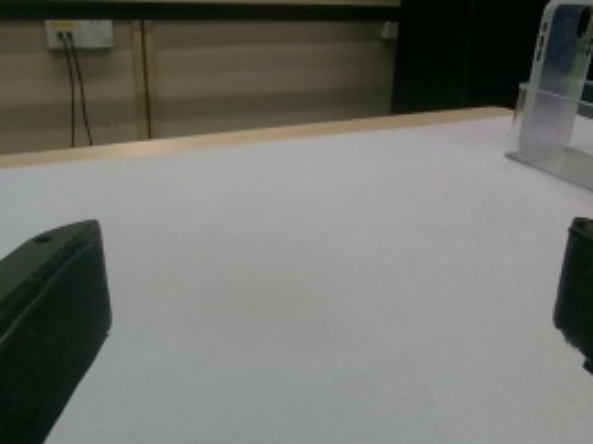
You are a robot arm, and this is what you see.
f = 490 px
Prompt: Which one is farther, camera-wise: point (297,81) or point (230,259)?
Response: Point (297,81)

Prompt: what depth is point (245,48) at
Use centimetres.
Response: 160.8 cm

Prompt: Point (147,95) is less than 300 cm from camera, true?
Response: Yes

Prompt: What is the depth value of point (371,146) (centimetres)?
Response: 48.8 cm

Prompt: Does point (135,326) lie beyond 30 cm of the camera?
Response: No

